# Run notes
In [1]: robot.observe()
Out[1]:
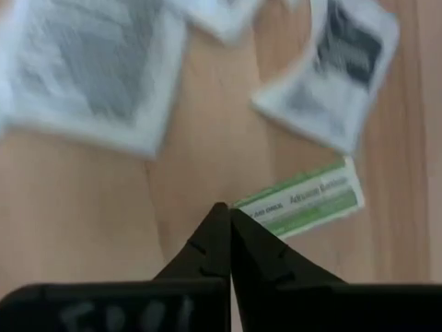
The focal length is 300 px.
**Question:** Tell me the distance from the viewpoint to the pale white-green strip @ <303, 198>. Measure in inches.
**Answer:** The depth is 4.6 in.

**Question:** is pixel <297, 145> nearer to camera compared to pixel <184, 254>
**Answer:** Nope.

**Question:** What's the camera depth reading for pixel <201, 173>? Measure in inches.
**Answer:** Pixel <201, 173> sits about 4.0 in away.

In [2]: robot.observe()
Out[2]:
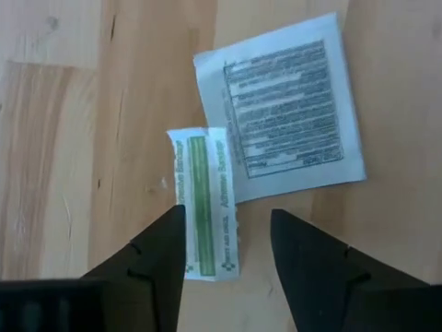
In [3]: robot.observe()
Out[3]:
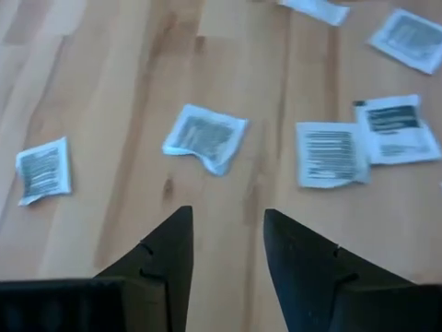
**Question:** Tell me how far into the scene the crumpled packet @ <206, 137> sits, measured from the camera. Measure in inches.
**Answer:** Close to 9.8 in.

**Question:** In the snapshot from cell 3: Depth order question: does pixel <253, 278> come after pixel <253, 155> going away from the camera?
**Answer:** Nope.

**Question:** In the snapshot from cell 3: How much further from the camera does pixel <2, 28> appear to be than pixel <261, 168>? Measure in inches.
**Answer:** 3.3 in farther.

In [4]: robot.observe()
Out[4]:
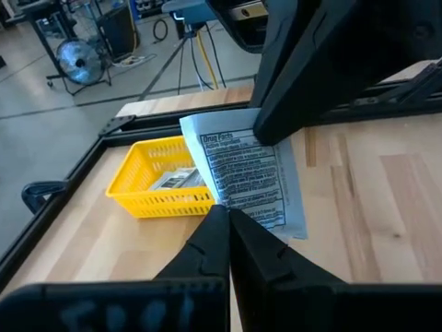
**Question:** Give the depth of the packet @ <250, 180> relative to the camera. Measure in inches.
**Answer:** 4.3 in or so.

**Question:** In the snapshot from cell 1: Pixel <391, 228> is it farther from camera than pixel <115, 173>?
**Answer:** Yep.

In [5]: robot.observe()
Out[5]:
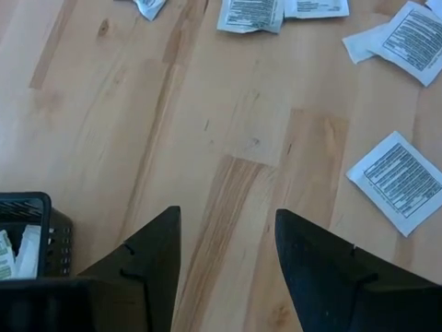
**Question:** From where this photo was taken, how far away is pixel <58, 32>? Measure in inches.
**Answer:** About 10.1 in.

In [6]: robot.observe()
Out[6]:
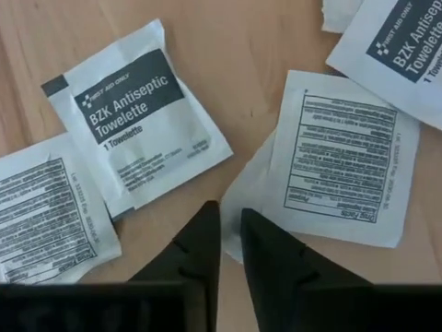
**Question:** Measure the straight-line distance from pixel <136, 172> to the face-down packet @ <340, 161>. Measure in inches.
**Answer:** Roughly 2.7 in in a straight line.

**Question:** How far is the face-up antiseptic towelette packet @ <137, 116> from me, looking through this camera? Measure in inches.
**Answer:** 4.0 in or so.

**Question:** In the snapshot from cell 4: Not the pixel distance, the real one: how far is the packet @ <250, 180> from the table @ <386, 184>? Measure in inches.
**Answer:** That's roughly 11.5 in.

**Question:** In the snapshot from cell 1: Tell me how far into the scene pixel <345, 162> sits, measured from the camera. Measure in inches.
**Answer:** About 4.8 in from the camera.

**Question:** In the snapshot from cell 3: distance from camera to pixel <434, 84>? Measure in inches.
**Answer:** About 9.7 in from the camera.

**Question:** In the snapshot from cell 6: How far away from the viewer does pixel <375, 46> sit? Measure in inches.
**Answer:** Its depth is about 4.0 in.

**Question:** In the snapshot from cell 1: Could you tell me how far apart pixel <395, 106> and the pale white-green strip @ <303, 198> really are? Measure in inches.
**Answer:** Just about 2.2 in.

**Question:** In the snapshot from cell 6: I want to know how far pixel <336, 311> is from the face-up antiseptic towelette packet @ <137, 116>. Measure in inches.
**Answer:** It comes to 3.2 in.

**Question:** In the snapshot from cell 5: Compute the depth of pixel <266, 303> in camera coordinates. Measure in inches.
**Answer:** It's roughly 7.9 in from the lens.

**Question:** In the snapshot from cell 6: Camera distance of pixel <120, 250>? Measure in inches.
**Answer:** 4.1 in.

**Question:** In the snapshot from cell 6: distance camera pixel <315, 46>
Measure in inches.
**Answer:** I'd say 4.0 in.

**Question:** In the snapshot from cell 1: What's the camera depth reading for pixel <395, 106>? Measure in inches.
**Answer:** Around 5.0 in.

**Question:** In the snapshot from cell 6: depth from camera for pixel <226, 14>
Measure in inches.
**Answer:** It's roughly 4.0 in from the lens.

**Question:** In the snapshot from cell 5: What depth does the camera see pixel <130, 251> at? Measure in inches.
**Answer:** I'd estimate 2.7 in.

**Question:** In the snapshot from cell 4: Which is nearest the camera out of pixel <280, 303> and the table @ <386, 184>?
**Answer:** Pixel <280, 303> is in front.

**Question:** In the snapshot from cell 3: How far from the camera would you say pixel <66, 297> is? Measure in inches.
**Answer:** I'd say 1.4 in.

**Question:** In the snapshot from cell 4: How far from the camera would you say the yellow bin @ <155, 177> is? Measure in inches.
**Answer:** Roughly 17.8 in.

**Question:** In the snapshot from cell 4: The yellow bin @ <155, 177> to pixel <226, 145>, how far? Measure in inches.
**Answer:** That's roughly 14.2 in.

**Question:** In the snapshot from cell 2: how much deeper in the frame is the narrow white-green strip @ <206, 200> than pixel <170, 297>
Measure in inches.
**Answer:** Depth difference is 1.4 in.

